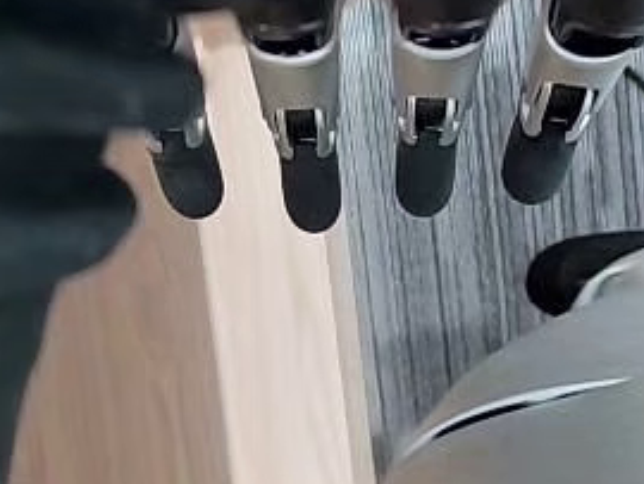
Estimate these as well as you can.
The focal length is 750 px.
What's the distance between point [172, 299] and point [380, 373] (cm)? approx 19.4 cm
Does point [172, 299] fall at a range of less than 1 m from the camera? yes
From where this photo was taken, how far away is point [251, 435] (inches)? 24.2 in from the camera.
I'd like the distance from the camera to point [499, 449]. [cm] 13.2 cm, roughly.
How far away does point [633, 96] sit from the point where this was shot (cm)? Roughly 63.5 cm.
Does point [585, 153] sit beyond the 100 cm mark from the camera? no
